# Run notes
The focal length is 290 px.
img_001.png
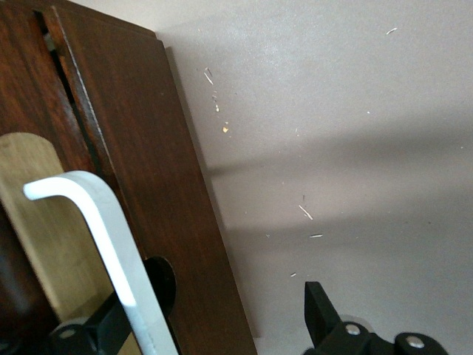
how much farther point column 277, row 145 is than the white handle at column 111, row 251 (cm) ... 13.3
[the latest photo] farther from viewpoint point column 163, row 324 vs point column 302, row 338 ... point column 302, row 338
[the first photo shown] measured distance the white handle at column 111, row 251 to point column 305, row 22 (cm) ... 20.0
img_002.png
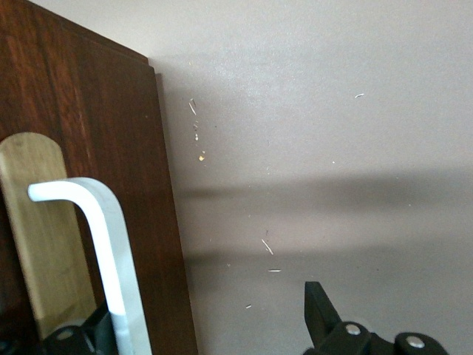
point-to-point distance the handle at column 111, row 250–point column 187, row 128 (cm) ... 16.7
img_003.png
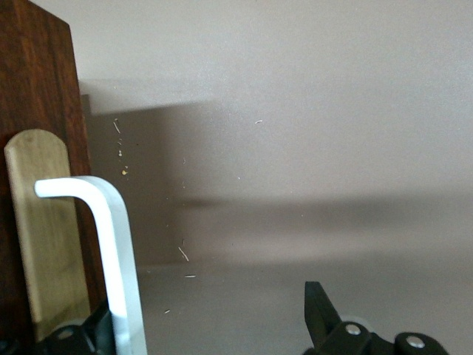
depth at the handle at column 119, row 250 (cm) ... 11.3
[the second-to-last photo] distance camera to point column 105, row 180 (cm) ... 17.7
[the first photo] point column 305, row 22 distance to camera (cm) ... 20.9
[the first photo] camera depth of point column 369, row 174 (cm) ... 23.0
